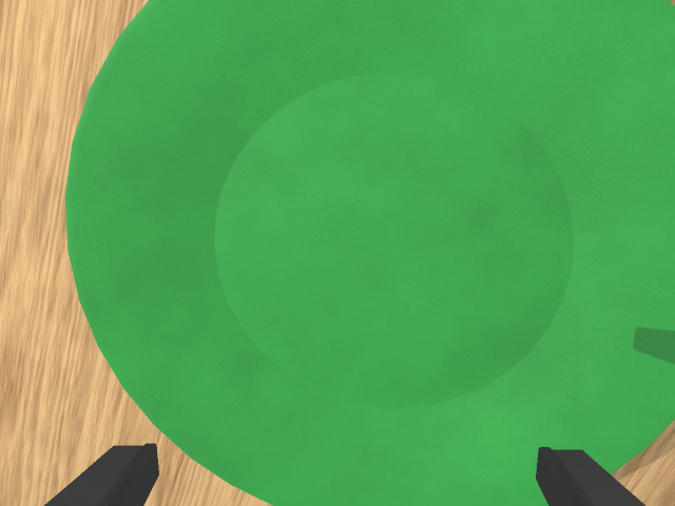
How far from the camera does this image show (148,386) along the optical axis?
23.9 cm

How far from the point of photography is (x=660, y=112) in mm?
181

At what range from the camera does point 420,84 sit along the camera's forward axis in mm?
198

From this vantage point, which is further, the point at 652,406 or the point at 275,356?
the point at 275,356

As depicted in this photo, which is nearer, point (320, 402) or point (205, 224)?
point (205, 224)

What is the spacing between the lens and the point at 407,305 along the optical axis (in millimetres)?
229

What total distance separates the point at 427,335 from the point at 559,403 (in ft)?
0.188

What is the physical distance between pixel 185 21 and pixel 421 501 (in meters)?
0.206

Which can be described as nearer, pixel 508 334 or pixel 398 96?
pixel 398 96

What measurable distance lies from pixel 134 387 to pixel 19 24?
144mm

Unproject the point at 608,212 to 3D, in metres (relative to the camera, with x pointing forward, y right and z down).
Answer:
(0.202, 0.094, -0.014)

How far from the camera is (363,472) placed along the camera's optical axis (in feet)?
0.816

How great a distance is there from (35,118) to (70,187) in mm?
38

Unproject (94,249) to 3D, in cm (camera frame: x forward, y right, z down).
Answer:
(21.9, -9.1, -0.1)

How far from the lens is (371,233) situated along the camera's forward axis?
22.0 cm

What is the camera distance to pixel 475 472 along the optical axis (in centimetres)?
24.0

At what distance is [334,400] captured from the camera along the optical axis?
248 mm

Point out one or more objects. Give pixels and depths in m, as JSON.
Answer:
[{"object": "plate", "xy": [384, 239], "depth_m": 0.220}]
